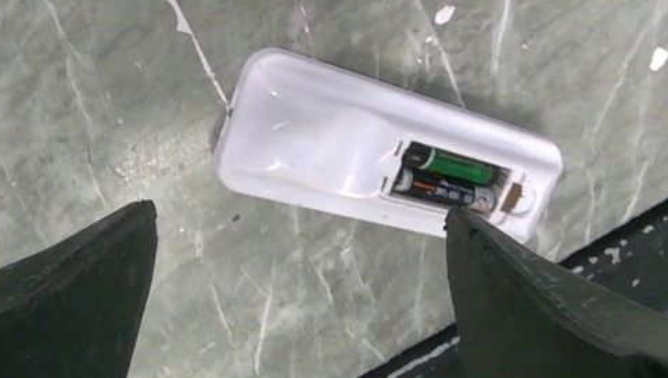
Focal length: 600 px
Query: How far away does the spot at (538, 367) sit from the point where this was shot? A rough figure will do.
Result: 9cm.
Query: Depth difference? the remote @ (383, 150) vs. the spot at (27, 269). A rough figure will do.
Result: 10cm.
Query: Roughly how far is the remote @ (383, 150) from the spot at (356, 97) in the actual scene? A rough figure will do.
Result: 2cm.
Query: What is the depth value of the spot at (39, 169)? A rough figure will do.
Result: 19cm.
